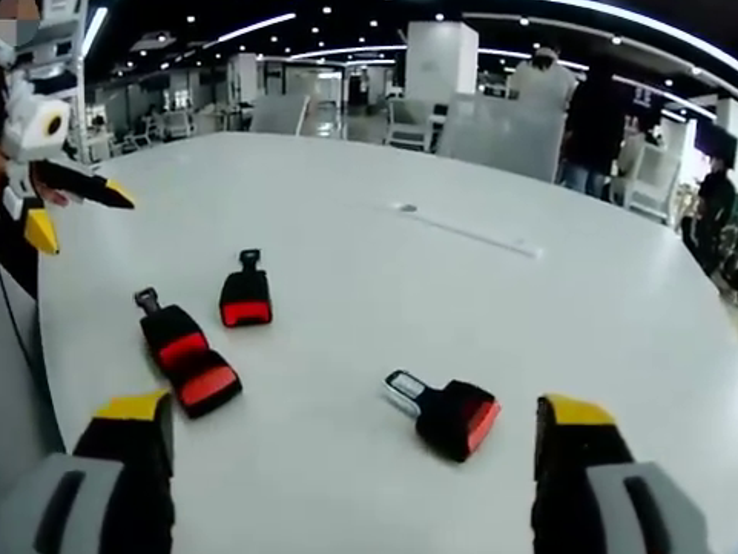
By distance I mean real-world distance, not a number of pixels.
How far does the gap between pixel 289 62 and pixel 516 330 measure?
7062 mm

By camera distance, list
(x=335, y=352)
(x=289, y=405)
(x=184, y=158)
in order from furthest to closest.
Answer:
1. (x=184, y=158)
2. (x=335, y=352)
3. (x=289, y=405)

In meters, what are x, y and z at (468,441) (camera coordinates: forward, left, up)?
(0.185, -0.066, -0.106)

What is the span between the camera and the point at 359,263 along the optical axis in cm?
42.8

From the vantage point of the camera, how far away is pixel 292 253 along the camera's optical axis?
1.425 feet

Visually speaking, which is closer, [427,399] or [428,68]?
[427,399]

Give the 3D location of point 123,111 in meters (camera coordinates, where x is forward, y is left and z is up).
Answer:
(4.357, 4.738, 3.218)

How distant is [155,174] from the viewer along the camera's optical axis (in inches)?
33.01

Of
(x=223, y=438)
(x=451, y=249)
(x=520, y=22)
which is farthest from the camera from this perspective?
(x=520, y=22)

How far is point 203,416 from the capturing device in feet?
0.67

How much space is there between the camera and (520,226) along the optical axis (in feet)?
1.95

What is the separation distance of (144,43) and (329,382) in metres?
6.79

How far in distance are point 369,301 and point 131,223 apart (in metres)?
0.50

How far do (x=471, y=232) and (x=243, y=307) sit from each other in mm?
400

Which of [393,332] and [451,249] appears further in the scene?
[451,249]

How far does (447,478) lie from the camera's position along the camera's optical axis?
18.4 centimetres

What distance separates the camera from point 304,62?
218.71 inches

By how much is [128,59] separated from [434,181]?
6.88 meters

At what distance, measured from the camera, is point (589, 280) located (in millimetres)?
432

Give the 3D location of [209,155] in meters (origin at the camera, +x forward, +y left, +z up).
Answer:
(1.058, 0.598, 0.457)

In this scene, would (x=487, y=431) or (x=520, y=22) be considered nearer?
(x=487, y=431)

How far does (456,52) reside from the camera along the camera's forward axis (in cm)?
382.4

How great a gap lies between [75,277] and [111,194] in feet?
0.67
